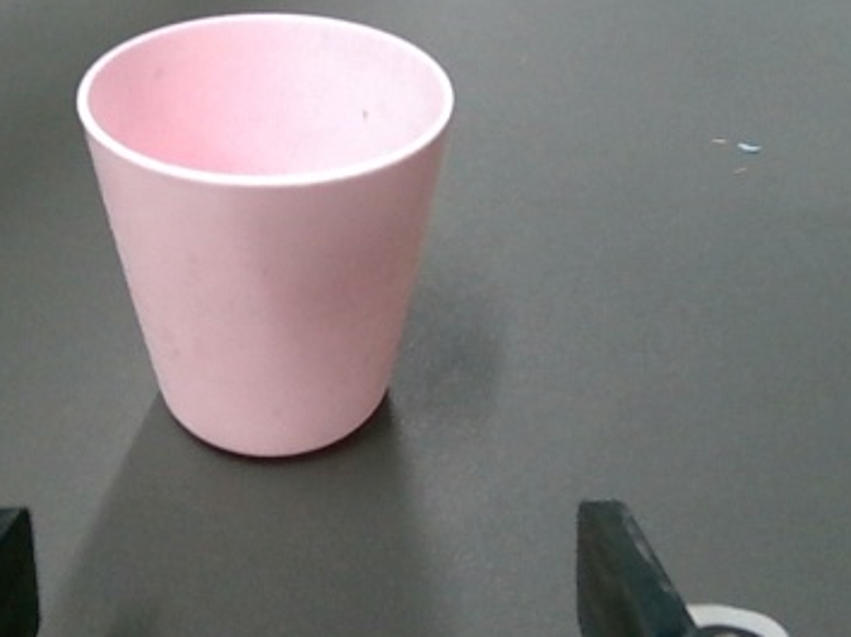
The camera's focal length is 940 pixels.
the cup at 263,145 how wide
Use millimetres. 65
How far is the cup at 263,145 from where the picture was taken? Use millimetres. 231
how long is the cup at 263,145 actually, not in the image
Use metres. 0.099
